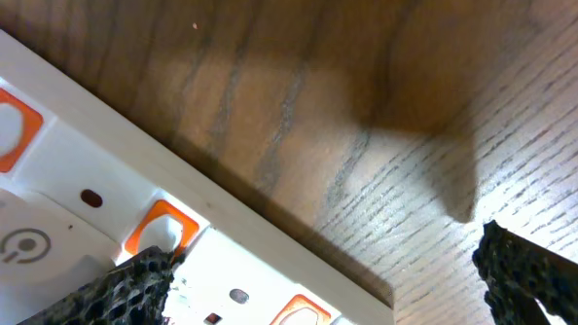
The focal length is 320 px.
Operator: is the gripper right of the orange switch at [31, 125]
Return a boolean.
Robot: True
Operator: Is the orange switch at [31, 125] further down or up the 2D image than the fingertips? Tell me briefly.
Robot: The orange switch at [31, 125] is further up in the 2D image.
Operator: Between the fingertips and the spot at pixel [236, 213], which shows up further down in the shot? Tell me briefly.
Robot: The fingertips are further down in the shot.
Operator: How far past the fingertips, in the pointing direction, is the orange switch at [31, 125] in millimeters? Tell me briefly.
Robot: I'd say 11 millimeters.
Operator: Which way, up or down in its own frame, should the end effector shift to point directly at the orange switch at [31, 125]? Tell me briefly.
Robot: It's up.
